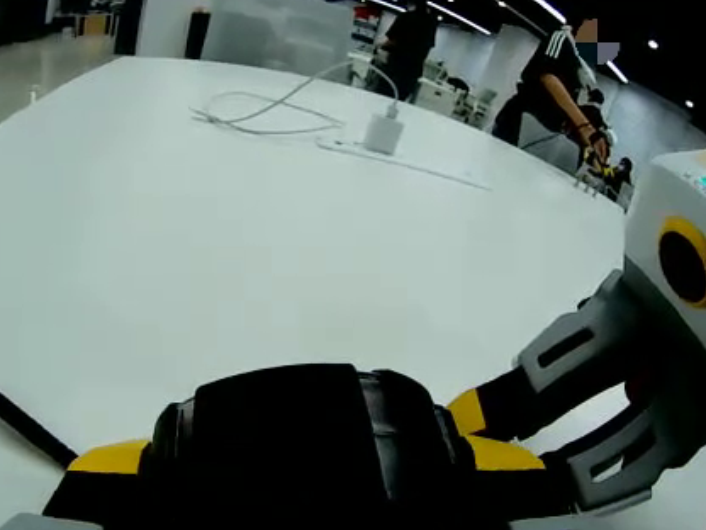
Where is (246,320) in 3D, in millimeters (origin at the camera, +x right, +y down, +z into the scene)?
(-59, 31, 192)

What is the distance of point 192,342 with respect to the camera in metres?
0.167

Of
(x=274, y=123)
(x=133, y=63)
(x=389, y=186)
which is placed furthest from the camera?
(x=133, y=63)

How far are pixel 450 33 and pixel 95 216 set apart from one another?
22.840 ft

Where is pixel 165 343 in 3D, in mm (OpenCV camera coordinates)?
(-94, 39, 160)

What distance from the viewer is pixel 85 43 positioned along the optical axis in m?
3.042

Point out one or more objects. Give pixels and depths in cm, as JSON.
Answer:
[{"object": "tape measure", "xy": [291, 501], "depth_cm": 6.5}]

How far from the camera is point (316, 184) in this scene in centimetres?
35.9

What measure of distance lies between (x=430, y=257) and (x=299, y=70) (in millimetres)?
943

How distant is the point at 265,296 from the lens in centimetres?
21.2

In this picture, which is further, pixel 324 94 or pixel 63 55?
pixel 63 55

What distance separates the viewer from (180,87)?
536mm

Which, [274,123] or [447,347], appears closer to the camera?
[447,347]

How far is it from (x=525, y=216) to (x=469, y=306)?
0.340m

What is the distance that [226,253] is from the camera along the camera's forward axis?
0.230 metres

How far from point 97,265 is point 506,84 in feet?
21.523

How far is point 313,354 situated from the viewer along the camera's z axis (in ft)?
0.622

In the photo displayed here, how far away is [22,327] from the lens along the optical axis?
12.6 cm
